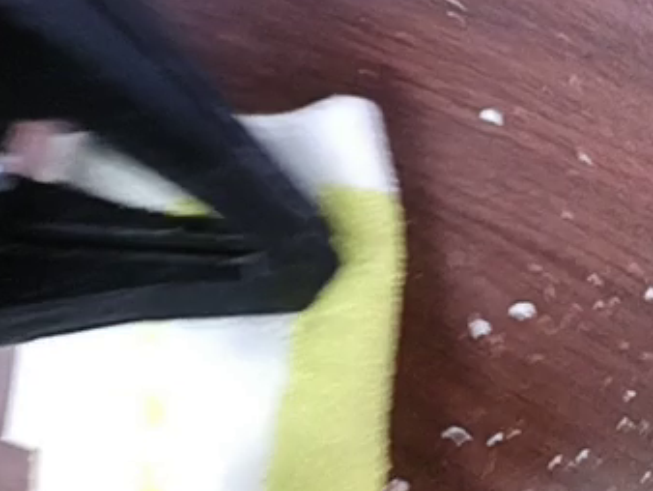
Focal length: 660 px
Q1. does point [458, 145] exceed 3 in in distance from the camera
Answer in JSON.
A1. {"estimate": true}

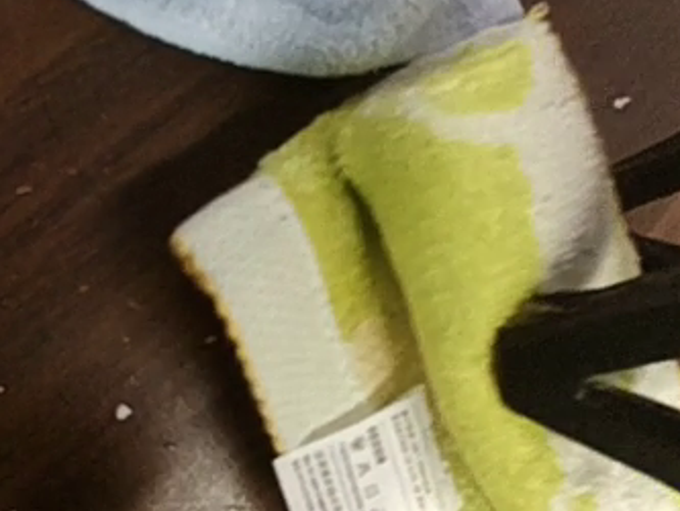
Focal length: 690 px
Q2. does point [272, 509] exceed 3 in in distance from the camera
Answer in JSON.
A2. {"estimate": true}

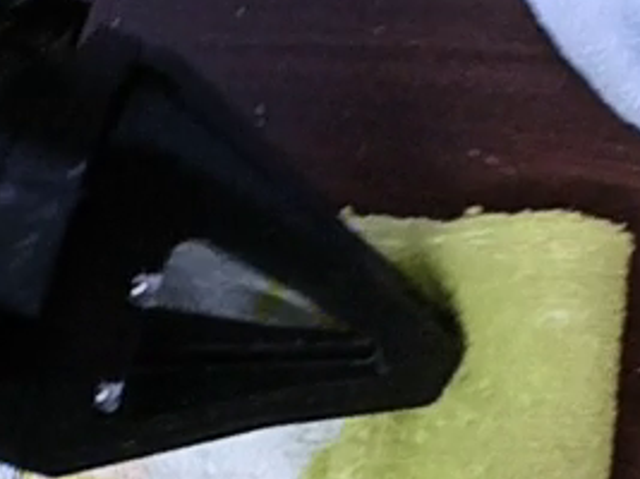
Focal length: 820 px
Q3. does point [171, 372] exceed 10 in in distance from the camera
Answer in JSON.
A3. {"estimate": false}

